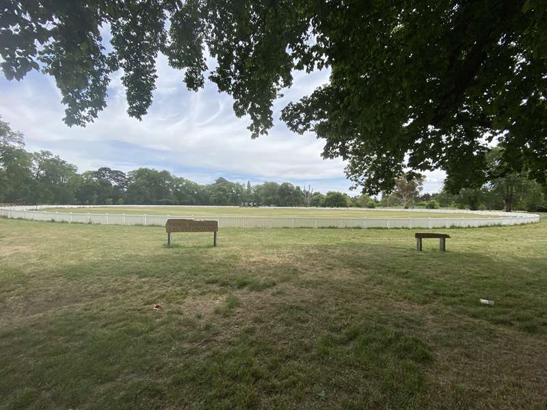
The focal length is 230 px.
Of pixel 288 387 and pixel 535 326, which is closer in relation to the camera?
pixel 288 387

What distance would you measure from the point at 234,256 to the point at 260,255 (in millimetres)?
847

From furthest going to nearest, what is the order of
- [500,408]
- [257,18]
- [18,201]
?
[18,201] > [257,18] > [500,408]

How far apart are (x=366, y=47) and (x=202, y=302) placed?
5.09 m

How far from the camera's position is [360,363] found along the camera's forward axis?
8.16 ft

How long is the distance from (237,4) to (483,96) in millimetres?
5206

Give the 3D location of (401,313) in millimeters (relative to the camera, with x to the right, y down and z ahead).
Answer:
(2031, 1737, 3691)

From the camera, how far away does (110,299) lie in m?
4.16

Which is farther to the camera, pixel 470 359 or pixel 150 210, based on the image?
pixel 150 210

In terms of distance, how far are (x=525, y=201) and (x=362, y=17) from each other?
5680 centimetres

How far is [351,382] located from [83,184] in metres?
81.8

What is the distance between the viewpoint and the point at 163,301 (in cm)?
408

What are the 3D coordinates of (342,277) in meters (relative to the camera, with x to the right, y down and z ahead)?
(1.64, 1.71, 5.49)

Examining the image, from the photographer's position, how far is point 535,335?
3.11m

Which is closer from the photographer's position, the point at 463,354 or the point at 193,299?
the point at 463,354

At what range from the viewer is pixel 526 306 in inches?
157

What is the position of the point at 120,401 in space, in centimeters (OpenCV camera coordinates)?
(-134, 172, 203)

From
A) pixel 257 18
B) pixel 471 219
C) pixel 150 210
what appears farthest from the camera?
pixel 150 210

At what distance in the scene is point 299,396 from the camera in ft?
6.81

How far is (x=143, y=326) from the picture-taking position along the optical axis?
3234 millimetres

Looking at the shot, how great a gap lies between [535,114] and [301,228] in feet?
35.6

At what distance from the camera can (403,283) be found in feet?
16.7

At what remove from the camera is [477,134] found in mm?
6094
